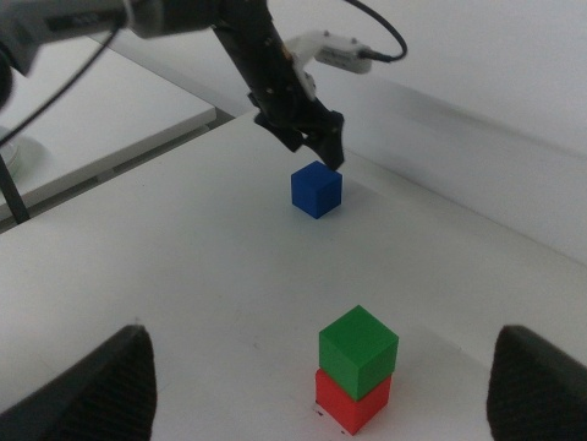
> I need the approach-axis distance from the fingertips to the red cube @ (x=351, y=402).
Approx. 30.7 cm
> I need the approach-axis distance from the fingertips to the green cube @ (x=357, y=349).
Approx. 30.0 cm
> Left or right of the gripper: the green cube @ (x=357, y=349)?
Right
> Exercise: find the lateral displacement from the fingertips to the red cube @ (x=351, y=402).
4.7 cm right
